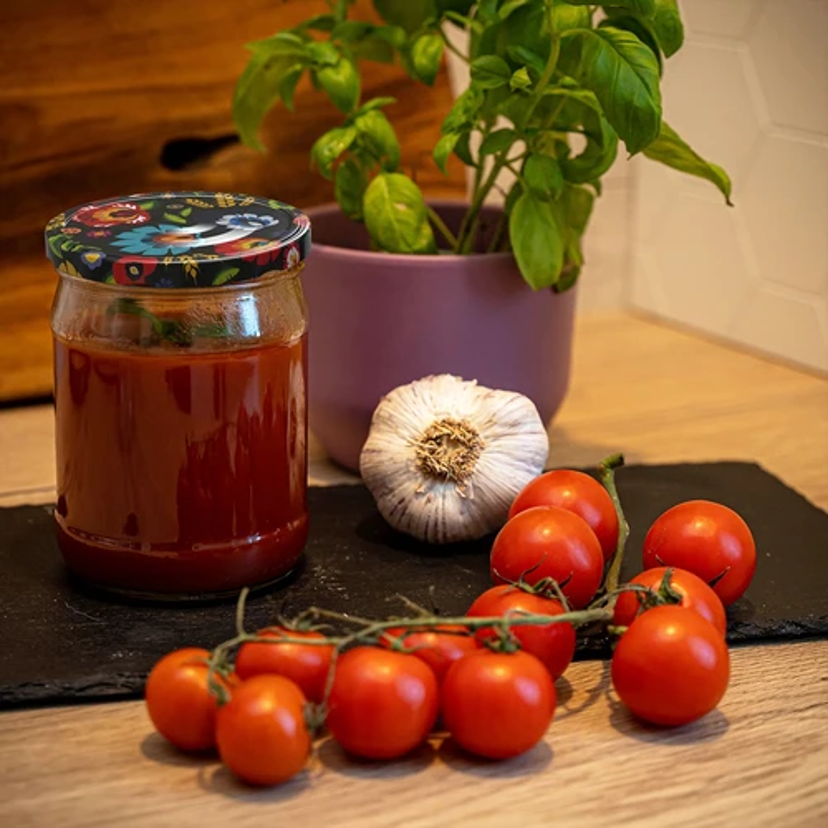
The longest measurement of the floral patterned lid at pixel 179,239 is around nine centimetres.
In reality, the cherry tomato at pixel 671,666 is three centimetres wide.
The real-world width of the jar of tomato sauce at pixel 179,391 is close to eight centimetres.
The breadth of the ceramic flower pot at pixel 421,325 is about ten centimetres.
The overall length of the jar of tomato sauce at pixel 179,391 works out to thirteen centimetres.
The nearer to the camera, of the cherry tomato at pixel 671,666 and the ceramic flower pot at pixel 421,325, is the cherry tomato.
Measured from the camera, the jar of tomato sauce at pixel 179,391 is seventy-two centimetres away.
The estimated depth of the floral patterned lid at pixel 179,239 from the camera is seventy-one centimetres.
